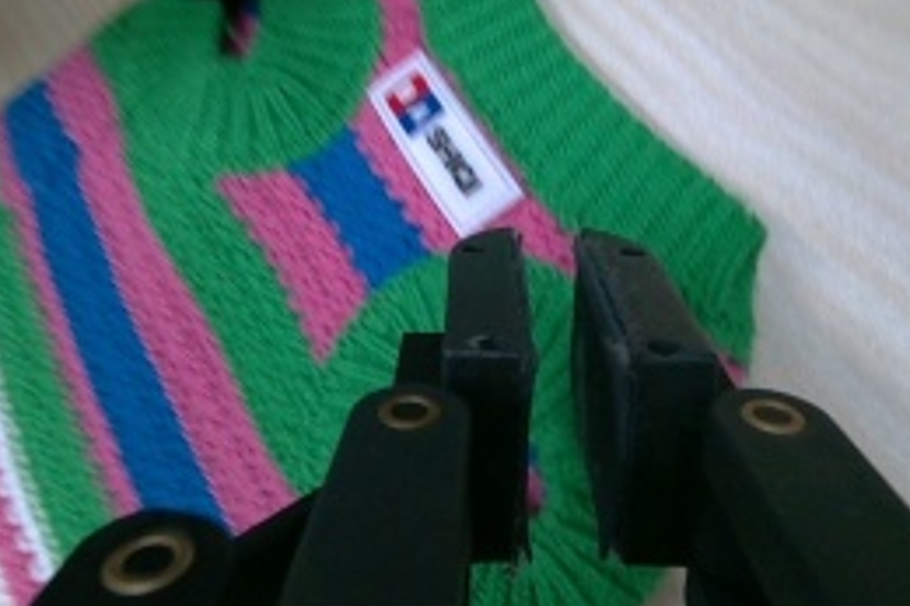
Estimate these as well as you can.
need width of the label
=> 1.5 centimetres.
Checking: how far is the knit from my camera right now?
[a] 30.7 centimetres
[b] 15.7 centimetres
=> [b] 15.7 centimetres
